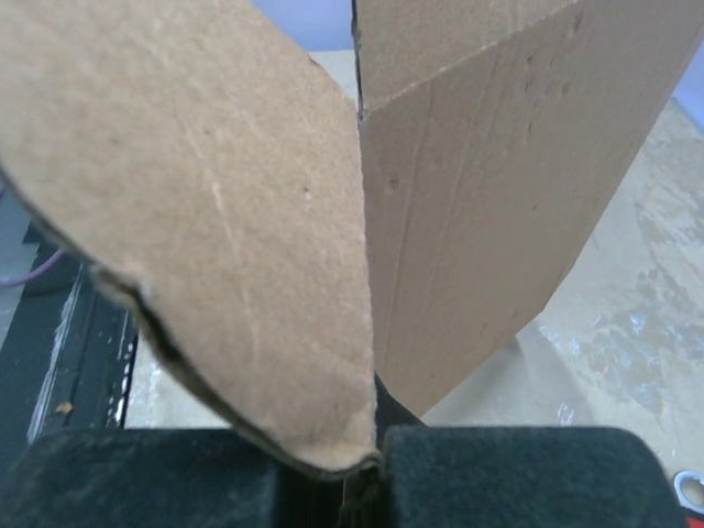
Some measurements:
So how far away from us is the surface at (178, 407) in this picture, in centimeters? about 38.8 centimeters
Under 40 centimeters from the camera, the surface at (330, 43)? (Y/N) N
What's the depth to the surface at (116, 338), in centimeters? about 42.5 centimeters
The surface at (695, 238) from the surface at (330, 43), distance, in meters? about 0.574 meters
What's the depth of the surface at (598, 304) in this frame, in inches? about 18.1 inches
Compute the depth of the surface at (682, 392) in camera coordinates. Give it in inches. about 15.8 inches
